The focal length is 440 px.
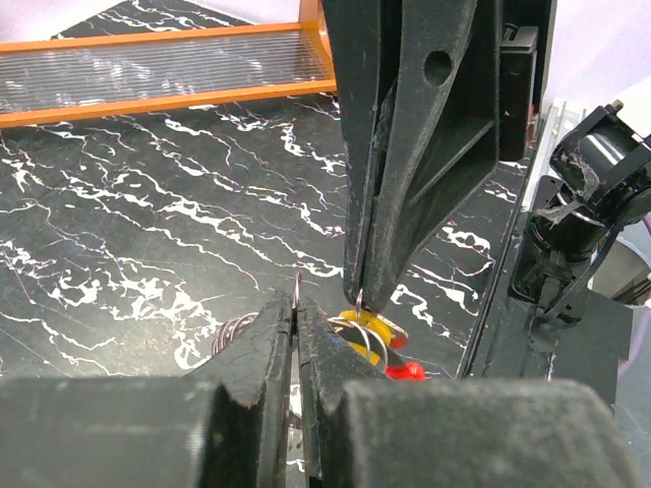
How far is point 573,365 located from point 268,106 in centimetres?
46.0

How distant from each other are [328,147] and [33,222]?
1.105ft

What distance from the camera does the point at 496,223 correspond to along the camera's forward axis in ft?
1.644

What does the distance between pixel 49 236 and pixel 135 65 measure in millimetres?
309

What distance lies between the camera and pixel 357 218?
0.495 feet

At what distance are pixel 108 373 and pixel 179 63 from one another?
0.460 meters

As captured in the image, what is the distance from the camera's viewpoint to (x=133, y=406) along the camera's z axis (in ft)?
0.101

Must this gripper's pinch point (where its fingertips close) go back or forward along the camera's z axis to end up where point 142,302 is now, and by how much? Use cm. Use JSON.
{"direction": "forward", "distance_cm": 23.4}

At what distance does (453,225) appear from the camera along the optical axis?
0.491 metres

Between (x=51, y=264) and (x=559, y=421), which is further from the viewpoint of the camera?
(x=51, y=264)

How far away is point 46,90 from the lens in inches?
21.54

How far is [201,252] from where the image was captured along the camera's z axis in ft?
1.396

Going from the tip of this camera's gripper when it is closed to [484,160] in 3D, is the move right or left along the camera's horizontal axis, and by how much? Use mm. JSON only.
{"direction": "right", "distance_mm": 72}

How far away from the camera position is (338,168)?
1.733 ft

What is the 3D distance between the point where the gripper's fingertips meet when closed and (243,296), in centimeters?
26.1

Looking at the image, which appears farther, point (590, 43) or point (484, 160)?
point (590, 43)

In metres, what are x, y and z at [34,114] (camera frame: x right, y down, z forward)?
(-0.340, -0.152, 0.492)

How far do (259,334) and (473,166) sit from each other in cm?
11.6

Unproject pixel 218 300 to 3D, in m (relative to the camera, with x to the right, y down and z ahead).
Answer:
(-0.098, 0.051, 0.395)

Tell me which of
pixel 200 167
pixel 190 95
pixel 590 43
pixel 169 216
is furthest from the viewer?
pixel 590 43

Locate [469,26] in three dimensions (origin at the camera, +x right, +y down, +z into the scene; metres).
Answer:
(0.039, -0.059, 0.122)

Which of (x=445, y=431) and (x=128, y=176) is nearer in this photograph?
(x=445, y=431)

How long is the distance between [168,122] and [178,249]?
207 mm

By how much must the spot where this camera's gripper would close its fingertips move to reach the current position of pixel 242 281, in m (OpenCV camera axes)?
(-0.068, 0.016, 0.262)

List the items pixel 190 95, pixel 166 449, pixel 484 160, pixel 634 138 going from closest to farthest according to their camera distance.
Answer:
pixel 166 449, pixel 484 160, pixel 634 138, pixel 190 95

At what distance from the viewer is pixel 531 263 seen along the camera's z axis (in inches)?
18.13

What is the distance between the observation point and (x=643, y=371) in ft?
1.331
